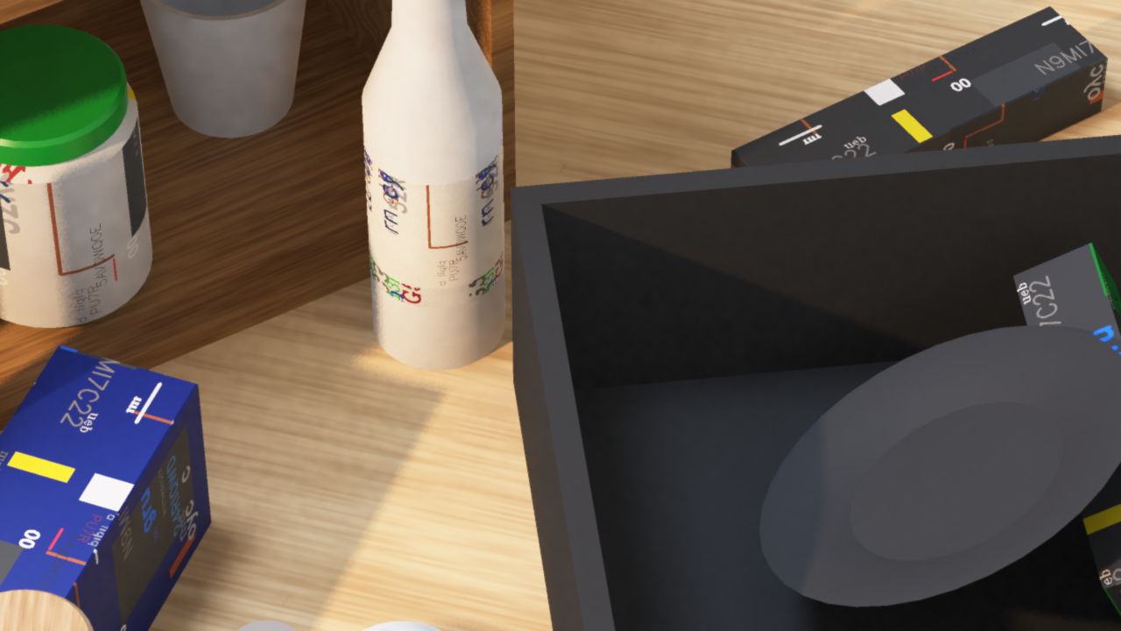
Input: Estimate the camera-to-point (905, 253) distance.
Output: 1.73 meters
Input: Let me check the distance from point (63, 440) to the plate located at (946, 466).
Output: 0.36 meters
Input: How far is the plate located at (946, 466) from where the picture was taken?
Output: 1.64 meters
